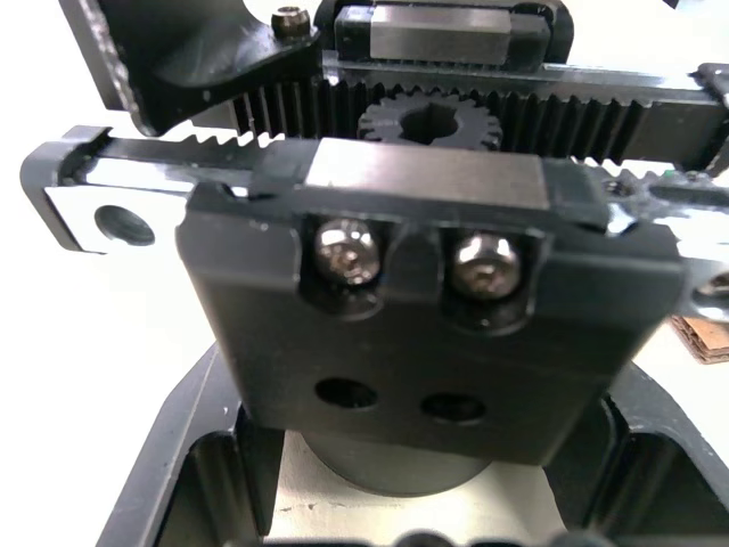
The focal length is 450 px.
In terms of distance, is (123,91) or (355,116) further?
(355,116)

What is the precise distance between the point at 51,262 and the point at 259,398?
100 millimetres

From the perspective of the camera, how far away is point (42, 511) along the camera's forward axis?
7.9 centimetres

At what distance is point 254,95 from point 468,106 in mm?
33

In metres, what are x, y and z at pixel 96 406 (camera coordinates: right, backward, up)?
(-0.055, -0.094, -0.028)

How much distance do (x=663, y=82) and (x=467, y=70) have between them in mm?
31

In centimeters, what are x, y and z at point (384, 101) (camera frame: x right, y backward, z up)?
(0.3, -6.7, 2.5)

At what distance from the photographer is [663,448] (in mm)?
62

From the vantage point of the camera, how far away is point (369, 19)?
0.069m

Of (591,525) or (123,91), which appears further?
(591,525)

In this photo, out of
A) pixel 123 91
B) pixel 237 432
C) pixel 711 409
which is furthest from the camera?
pixel 711 409

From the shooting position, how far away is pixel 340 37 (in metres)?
0.071

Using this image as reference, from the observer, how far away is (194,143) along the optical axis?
0.061m

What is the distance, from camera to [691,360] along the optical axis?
0.102m

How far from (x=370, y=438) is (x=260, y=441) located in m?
0.028

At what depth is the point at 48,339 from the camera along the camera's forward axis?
106 mm

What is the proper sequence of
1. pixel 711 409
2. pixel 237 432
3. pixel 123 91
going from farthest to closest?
1. pixel 711 409
2. pixel 237 432
3. pixel 123 91

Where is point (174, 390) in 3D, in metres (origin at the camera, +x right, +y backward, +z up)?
(-0.031, -0.076, -0.020)

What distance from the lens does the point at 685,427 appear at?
0.206 ft

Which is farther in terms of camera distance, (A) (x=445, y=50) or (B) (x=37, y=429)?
(B) (x=37, y=429)

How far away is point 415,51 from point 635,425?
64 mm

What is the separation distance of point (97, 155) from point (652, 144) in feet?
0.270

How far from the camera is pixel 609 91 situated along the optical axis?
0.069 m
